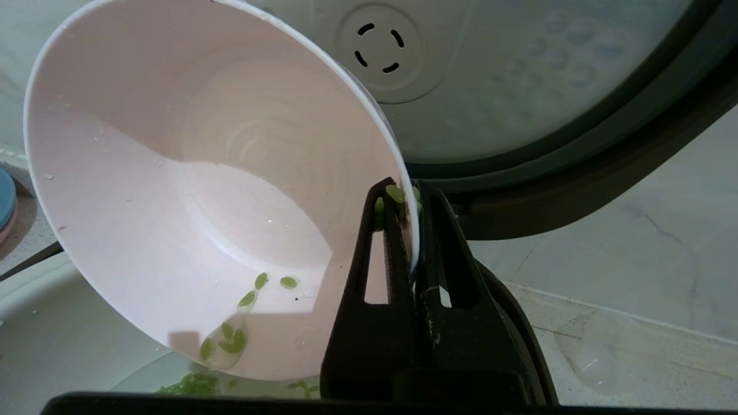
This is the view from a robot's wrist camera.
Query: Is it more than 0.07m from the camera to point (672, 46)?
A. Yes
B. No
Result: A
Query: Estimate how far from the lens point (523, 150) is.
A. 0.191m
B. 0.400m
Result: A
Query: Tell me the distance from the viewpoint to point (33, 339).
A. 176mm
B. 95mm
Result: A
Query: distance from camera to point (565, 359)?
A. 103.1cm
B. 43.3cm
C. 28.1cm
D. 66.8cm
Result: B
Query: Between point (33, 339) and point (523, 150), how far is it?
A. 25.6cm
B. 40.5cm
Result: A
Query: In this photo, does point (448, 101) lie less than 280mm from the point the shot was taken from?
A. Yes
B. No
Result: A
